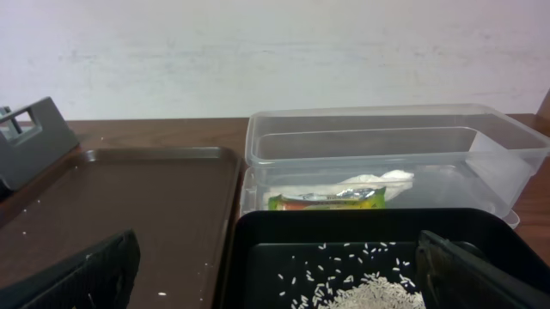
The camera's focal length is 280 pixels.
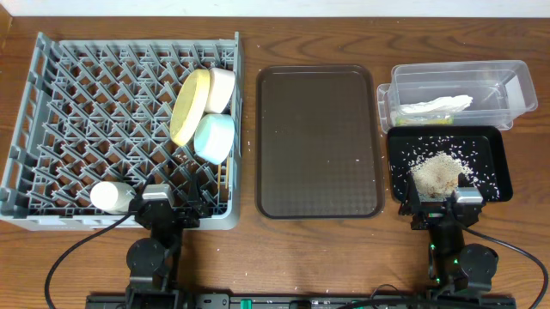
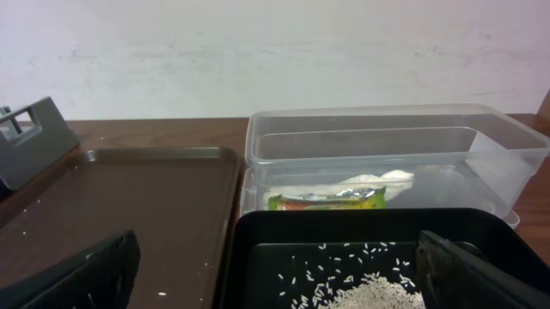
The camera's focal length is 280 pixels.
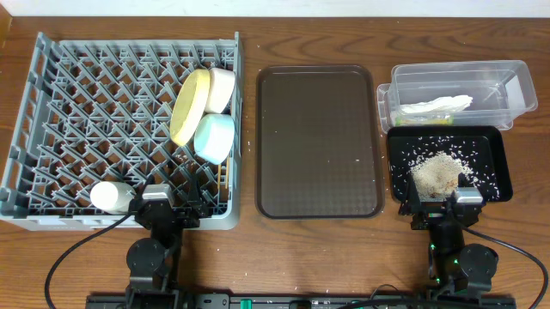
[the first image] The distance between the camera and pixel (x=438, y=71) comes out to 0.56 meters.
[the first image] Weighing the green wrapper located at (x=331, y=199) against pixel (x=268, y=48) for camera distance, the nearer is the green wrapper located at (x=331, y=199).
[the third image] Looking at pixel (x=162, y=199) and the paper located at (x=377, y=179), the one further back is pixel (x=162, y=199).
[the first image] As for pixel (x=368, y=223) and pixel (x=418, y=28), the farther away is pixel (x=418, y=28).
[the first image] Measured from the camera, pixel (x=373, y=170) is 0.30 meters away.
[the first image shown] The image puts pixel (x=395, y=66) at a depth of 0.56 meters.
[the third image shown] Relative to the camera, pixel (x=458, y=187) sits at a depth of 0.34 meters.
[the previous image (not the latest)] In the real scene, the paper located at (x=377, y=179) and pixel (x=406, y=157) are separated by 0.04 meters, point to point.
